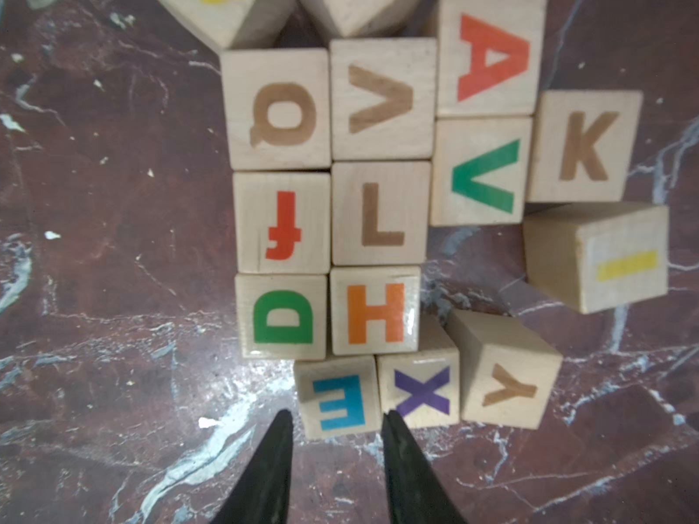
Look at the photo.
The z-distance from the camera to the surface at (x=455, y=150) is 8.9cm.
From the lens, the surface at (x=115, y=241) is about 11.7cm away.
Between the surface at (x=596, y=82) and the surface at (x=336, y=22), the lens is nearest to the surface at (x=336, y=22).
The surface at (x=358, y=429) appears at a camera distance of 11.1cm.
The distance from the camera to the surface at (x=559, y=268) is 11.1cm.
